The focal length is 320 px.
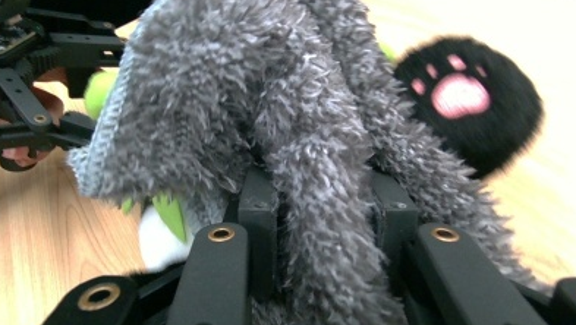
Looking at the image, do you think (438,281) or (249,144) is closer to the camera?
(438,281)

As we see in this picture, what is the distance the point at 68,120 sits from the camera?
169 mm

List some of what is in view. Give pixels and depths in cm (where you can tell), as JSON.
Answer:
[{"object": "grey fleece cloth", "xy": [286, 122], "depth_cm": 8.5}, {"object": "pink-padded paw", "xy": [465, 100]}]

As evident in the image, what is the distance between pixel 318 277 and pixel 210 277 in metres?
0.026

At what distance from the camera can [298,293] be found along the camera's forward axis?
74 millimetres

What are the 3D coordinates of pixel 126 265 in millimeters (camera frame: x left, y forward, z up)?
(107, 211, -69)

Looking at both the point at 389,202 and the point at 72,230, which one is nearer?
the point at 389,202

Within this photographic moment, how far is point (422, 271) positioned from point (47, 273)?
25.4 cm

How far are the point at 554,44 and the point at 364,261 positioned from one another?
0.310 metres

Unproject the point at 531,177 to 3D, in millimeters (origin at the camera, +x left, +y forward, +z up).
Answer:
(-153, 199, -10)

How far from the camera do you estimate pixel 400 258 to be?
7.5 cm

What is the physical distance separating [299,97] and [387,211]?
0.036 m

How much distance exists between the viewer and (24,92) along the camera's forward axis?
0.541ft

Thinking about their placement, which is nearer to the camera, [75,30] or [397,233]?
[397,233]

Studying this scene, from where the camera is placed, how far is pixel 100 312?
0.051m

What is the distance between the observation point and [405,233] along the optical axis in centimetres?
7.4

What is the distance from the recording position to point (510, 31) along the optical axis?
0.944ft

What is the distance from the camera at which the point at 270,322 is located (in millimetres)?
77
